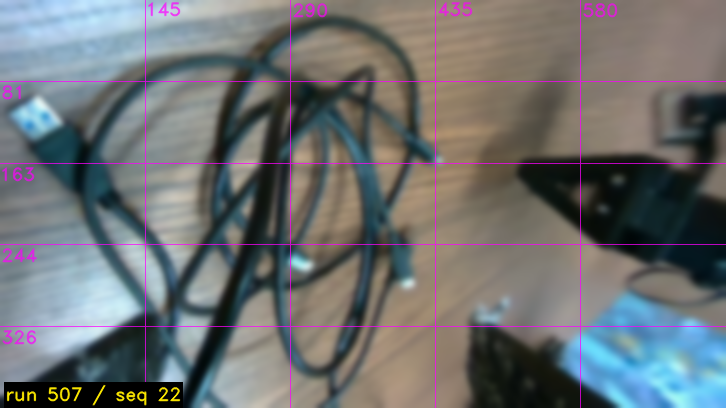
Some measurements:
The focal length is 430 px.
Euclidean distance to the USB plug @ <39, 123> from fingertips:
0.125m.
